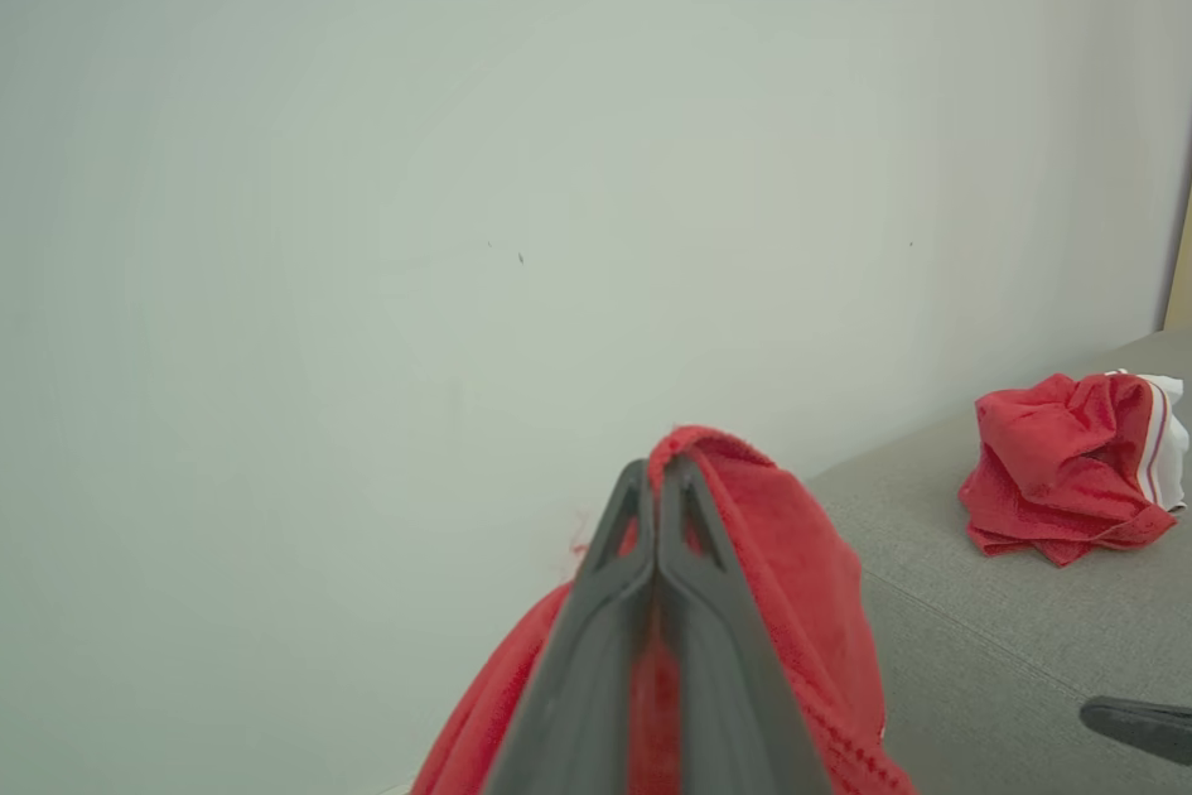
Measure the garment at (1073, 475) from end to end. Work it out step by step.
Actual span ≈ 14.5 cm
Opposite edges: (1070, 379), (1077, 557)
Apparent span = √((1077 - 1070)² + (557 - 379)²) = 178 px
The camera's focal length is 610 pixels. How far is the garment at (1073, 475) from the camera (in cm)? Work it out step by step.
Depth = focal length · actual span / apparent span = 610 · 14.5 / 178 = 49.7 cm
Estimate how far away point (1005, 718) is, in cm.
42.7
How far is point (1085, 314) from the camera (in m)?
1.129
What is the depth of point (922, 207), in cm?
82.1
